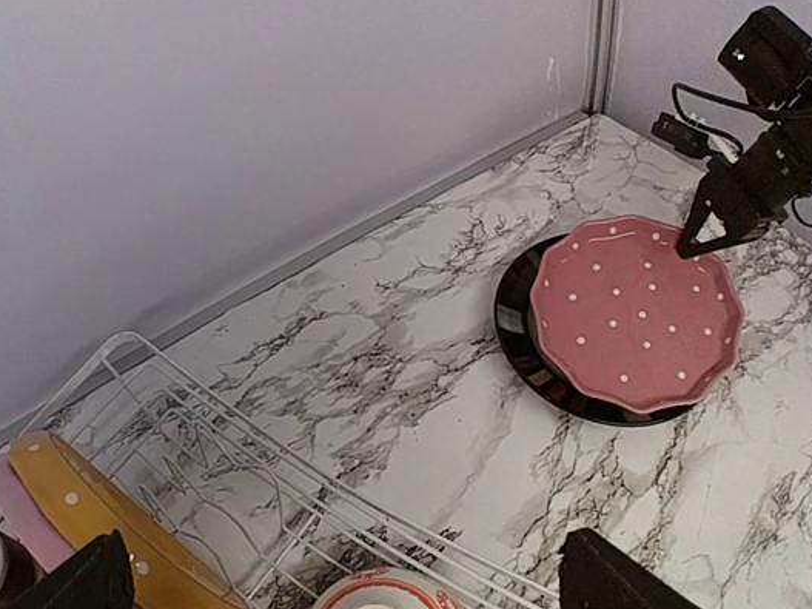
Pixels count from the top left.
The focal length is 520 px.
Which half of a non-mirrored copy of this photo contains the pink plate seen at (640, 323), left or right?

Right.

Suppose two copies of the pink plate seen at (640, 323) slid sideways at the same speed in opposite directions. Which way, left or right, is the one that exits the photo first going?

Right.

